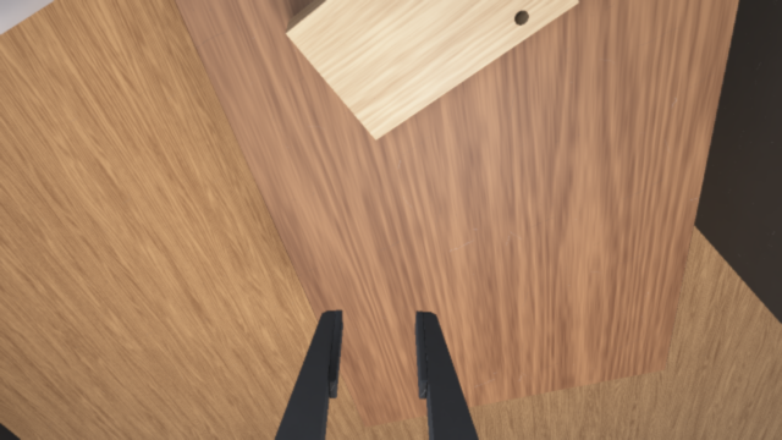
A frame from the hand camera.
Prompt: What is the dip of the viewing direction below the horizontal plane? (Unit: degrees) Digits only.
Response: 52

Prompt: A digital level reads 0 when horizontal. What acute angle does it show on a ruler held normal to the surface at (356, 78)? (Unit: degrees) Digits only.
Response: 90

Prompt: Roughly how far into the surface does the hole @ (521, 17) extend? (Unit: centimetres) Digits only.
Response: 2

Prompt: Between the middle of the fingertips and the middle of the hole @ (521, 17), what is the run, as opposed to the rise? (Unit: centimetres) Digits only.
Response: 15

